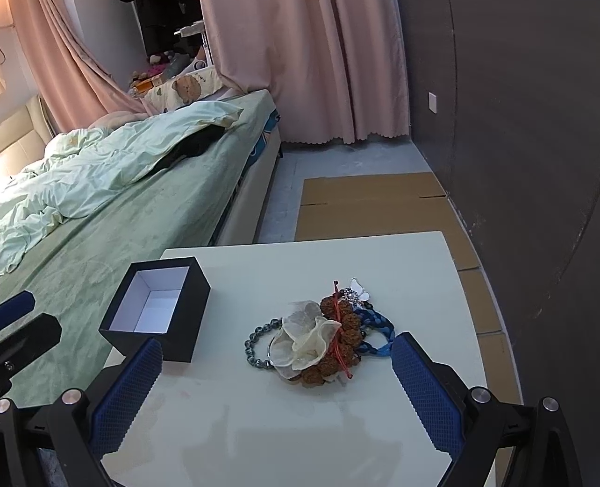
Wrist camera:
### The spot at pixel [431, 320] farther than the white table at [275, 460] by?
roughly 83mm

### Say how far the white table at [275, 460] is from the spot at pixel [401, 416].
roughly 119mm

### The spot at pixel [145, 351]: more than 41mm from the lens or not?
yes

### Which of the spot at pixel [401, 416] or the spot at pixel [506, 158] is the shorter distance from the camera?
the spot at pixel [401, 416]

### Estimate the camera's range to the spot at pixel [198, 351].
roughly 299mm

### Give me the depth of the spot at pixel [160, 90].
roughly 1585mm

